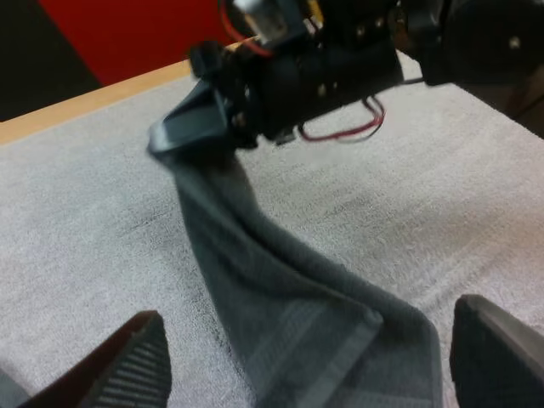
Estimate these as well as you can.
Prompt: How much further from the camera does the point at (x=531, y=110) appear to be than the point at (x=389, y=360)? Tell me briefly.
Response: By about 759 millimeters.

Prompt: Which is nearer to the camera, would you say: the point at (x=232, y=123) or the point at (x=81, y=119)? Tell me briefly.
Response: The point at (x=232, y=123), I think.

Prompt: So how far away from us is the point at (x=131, y=18) in this picture? Tell me briefly.
Response: Roughly 934 millimeters.

Prompt: I want to know how far the point at (x=461, y=25) is from the point at (x=389, y=360). Tell me briefly.
Response: 264 millimeters

Prompt: Given the point at (x=461, y=25) and the point at (x=66, y=55), return the one farther from the camera. Answer in a sentence.
Response: The point at (x=66, y=55) is farther.

Prompt: What is the Euclidean distance between the point at (x=81, y=119) and the point at (x=232, y=123)? Tell me briefly.
Response: About 332 millimeters apart.

